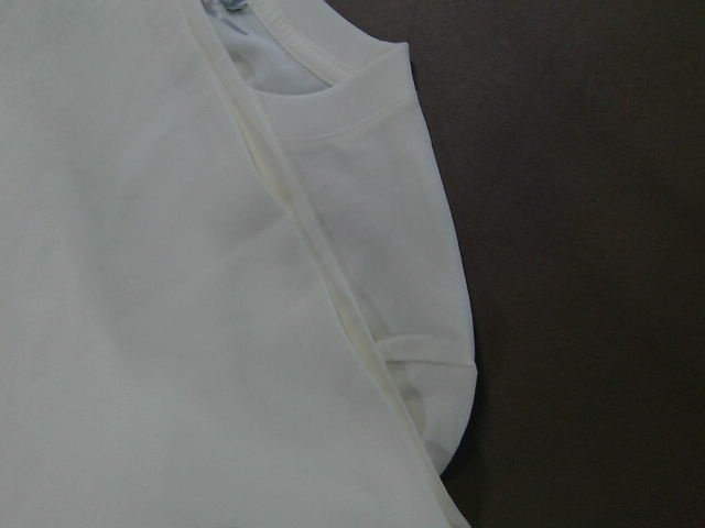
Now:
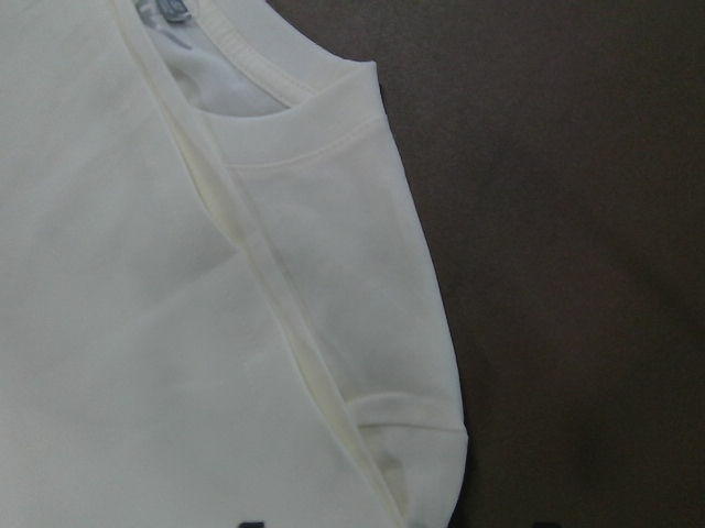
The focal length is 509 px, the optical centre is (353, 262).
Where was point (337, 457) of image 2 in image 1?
[367, 387]
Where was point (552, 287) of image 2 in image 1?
[559, 245]
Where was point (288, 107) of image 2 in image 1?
[330, 85]
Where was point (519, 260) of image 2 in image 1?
[531, 221]
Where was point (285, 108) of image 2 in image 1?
[328, 86]
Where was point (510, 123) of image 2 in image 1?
[528, 97]
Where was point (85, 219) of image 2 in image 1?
[160, 185]
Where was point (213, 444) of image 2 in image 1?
[265, 374]
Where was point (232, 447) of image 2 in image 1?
[281, 376]
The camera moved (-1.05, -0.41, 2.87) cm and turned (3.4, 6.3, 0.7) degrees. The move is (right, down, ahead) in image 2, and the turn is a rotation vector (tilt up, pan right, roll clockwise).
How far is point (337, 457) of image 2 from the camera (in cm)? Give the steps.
Same point in image 1: (367, 387)
Lens distortion: small
Without the rotation = (367, 387) rotated by (-3.4, -6.3, -0.7) degrees = (312, 420)
Disparity in y = 420 - 457 = -37 px
Pixels from centre = 420 - 262 = 158 px
Depth = (focal length * move down - pixels from centre * move ahead) / disparity = (509 * (-0.41) - 158 * 2.87) / (-37) = (-208.69 - 453.46) / (-37) = -662.15 / (-37) = 17.9 cm
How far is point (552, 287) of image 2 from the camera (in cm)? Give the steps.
Same point in image 1: (559, 245)
Lens distortion: small
Without the rotation = (559, 245) rotated by (-3.4, -6.3, -0.7) degrees = (496, 273)
Disparity in x = 496 - 552 = -56 px
Pixels from centre = 496 - 353 = 143 px
Depth = (focal length * move right - pixels from centre * move ahead) / disparity = (509 * (-1.05) - 143 * 2.87) / (-56) = (-534.45 - 410.41) / (-56) = -944.86 / (-56) = 16.9 cm
